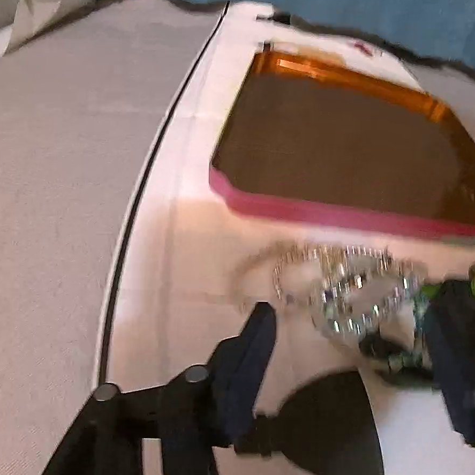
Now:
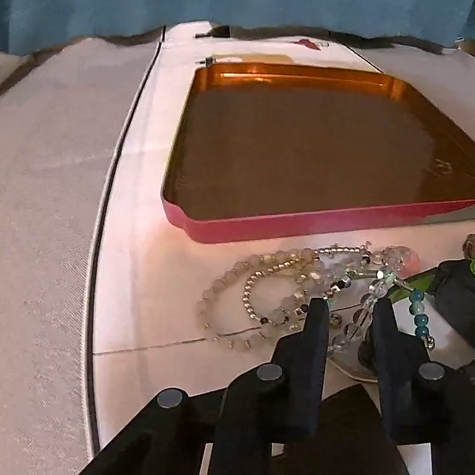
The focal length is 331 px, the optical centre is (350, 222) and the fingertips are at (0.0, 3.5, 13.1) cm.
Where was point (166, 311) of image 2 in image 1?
[197, 270]
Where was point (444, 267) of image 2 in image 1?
[449, 284]
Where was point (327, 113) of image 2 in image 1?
[370, 121]
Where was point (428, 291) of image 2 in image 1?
[431, 301]
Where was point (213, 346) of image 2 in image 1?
[238, 312]
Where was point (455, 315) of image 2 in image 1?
[450, 326]
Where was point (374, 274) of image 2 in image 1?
[396, 278]
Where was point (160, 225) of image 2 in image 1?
[203, 189]
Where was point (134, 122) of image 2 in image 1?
[189, 88]
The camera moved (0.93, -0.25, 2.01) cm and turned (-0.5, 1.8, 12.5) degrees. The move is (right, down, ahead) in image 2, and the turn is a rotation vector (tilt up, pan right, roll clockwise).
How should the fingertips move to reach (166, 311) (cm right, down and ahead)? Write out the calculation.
Match in image 1: (197, 270)
Lens distortion: too large to triangulate
Estimated depth ≈ 13.6 cm
Right of the camera ≈ -8.8 cm
Down from the camera ≈ 4.3 cm
From the fingertips = (right, down, depth) − fingertips = (-8.8, 4.3, 13.6) − (0.0, 3.5, 13.1) = (-8.8, 0.8, 0.5) cm
Is that point where the fingertips would close? no
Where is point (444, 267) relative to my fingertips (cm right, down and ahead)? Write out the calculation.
Match in image 1: (449, 284)
Lens distortion: small
With the camera's turn undone = (449, 284) rotated by (0.5, -1.8, -12.5) degrees = (448, 259)
Parallax in y = 259 − 267 = -8 px, too small to triangulate
Estimated depth ≈ 15.0 cm
Right of the camera ≈ 4.4 cm
Down from the camera ≈ 2.1 cm
From the fingertips = (right, down, depth) − fingertips = (4.4, 2.1, 15.0) − (0.0, 3.5, 13.1) = (4.4, -1.4, 1.9) cm
Is that point where the fingertips would close? no
